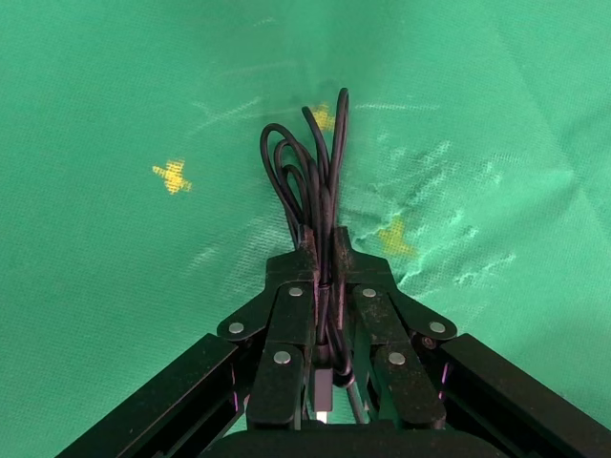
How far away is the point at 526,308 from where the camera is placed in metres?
0.19

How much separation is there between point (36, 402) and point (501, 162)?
0.21m

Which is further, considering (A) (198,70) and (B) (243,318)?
(A) (198,70)

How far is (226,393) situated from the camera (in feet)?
0.30

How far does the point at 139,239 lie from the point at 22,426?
3.17 inches

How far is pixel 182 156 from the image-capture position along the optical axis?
0.548 ft

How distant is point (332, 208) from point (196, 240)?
0.06m

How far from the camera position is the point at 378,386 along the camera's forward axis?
0.09 m

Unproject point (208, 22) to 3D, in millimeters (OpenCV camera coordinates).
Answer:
(-41, -86, 173)

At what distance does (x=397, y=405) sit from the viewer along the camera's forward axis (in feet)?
0.24

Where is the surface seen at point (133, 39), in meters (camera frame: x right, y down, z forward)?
(-0.070, -0.077, 0.167)

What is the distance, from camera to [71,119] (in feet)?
0.53

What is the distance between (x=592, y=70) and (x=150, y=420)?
0.764 ft

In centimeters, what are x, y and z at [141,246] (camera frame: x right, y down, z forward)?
(-6.4, 0.7, 16.2)

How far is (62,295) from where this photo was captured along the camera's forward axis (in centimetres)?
15.5

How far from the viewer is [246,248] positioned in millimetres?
169

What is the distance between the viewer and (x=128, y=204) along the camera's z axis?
0.531 ft

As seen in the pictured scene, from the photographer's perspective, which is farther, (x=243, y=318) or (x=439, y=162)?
(x=439, y=162)

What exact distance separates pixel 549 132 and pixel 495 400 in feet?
0.51

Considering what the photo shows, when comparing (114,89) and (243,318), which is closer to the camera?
(243,318)

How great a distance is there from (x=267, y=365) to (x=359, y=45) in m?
0.15
